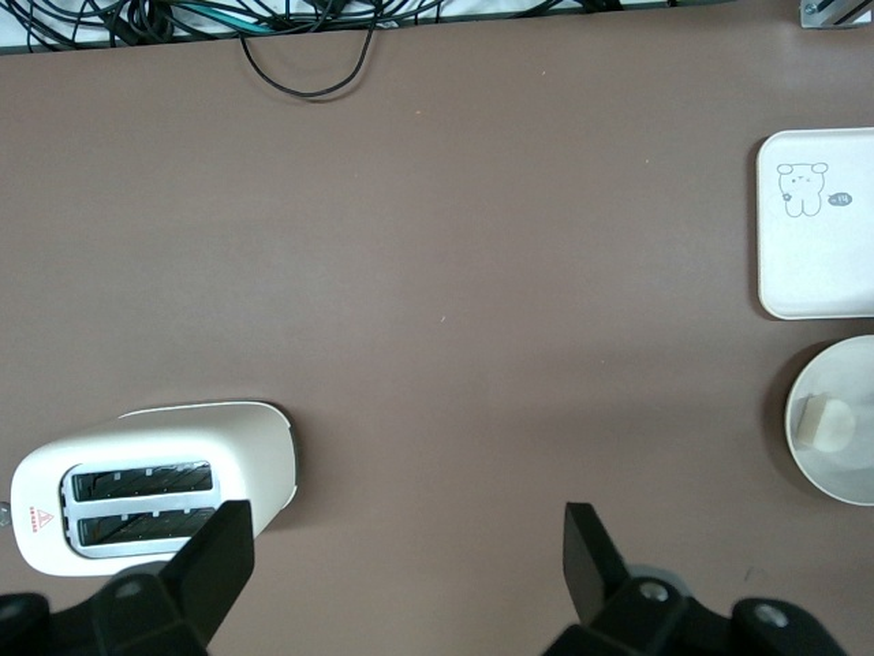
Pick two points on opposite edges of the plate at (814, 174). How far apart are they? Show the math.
Actual size ~ 21.9 cm
Edges: (815, 130), (815, 317)
Size in pixels = 317 - 130 = 187 px
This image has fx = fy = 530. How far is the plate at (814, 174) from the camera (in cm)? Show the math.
Distance = focal length * actual size / size in pixels = 530 * 21.9 / 187 = 62.1 cm
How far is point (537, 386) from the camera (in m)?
0.63
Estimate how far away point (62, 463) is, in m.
0.48
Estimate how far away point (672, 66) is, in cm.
62.0
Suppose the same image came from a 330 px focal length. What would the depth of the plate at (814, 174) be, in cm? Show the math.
Distance = focal length * actual size / size in pixels = 330 * 21.9 / 187 = 38.6 cm
